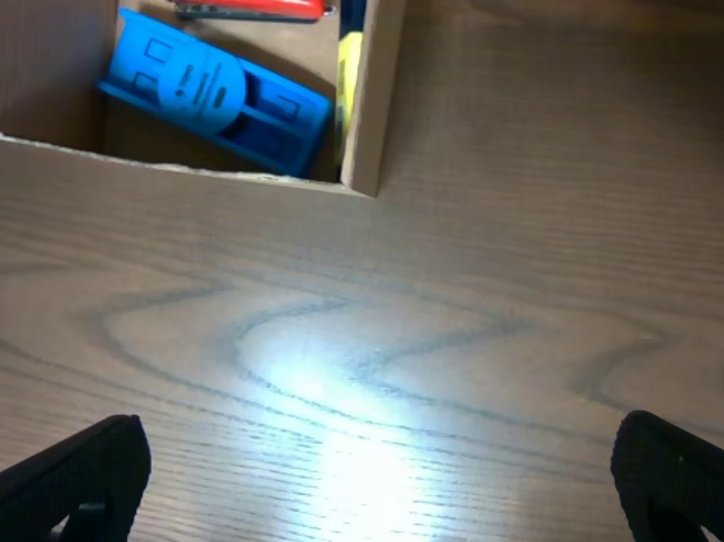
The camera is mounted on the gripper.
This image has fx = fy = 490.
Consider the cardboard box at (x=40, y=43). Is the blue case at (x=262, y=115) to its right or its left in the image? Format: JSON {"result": "right"}
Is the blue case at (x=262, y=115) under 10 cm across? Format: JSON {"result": true}
